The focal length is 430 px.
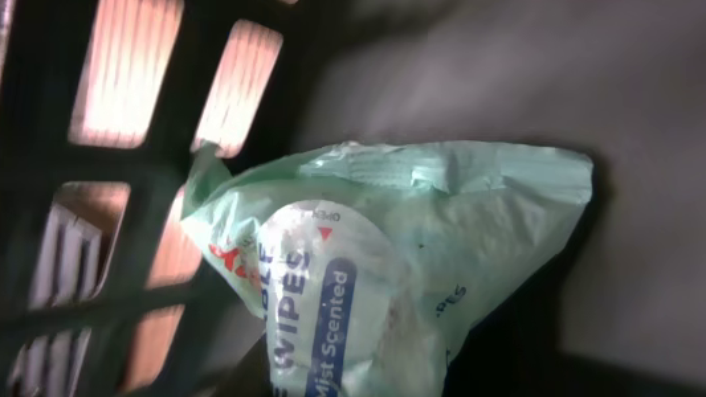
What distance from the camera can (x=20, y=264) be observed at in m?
0.074

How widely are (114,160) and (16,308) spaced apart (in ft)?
0.108

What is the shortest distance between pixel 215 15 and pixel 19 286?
61 millimetres

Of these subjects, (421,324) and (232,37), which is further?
(232,37)

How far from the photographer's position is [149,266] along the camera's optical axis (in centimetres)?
9.4

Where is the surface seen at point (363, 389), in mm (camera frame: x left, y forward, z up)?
(-1, 62, -27)

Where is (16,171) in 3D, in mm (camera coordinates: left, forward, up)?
(53, 66, 4)

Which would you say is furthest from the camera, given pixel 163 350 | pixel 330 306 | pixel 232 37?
pixel 163 350

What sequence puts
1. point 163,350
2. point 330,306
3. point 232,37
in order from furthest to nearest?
1. point 163,350
2. point 232,37
3. point 330,306

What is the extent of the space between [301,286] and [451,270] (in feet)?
0.072

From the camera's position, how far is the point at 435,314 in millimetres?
64

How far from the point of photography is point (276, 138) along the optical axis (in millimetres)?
104

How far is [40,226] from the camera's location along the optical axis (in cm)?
7.3

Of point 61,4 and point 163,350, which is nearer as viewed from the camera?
point 61,4

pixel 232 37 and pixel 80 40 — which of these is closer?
pixel 80 40

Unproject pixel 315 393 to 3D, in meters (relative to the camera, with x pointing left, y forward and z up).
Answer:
(0.005, 0.062, -0.028)

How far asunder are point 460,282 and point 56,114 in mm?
68

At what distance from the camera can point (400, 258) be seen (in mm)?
63

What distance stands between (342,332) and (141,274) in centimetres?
5.5

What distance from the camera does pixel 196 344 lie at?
0.377ft

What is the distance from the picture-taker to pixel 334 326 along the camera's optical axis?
0.062 meters

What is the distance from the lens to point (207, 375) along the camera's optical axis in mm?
121

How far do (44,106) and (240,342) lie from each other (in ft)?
0.252
